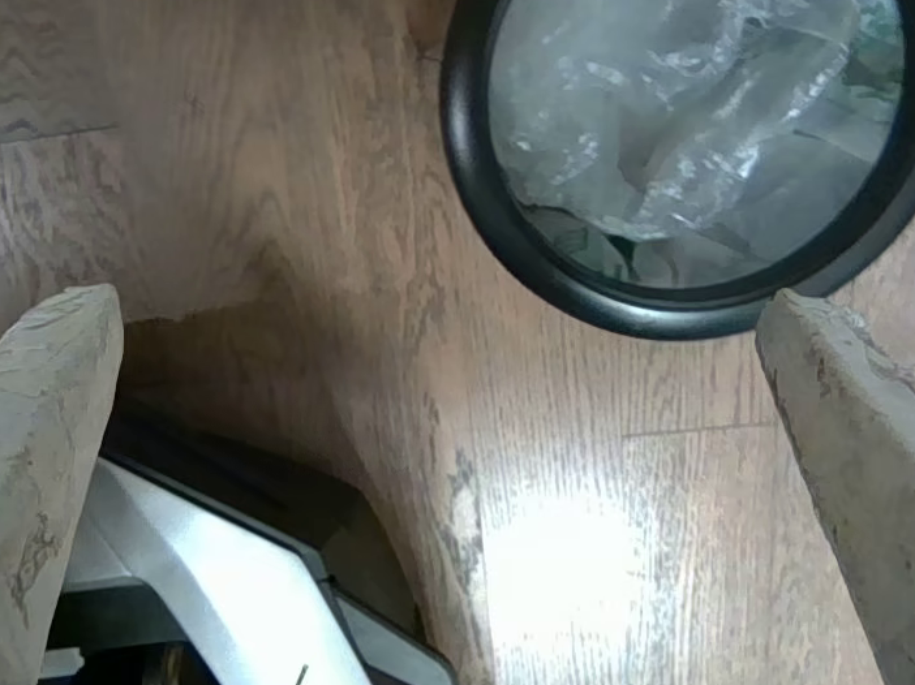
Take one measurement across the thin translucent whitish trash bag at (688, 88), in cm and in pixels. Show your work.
Physical size: about 16.6 cm
Edge pixels: (490, 88), (897, 88)
Size in the image = 897 - 490 = 407 px
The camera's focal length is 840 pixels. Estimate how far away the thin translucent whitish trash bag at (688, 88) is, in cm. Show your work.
Distance from the camera = focal length * physical size / size in the image = 840 * 16.6 / 407 = 34.3 cm
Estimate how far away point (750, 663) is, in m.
0.79
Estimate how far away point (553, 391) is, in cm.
72.9
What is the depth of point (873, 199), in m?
0.35
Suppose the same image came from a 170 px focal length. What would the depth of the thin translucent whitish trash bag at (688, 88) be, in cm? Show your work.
Distance from the camera = focal length * physical size / size in the image = 170 * 16.6 / 407 = 6.9 cm
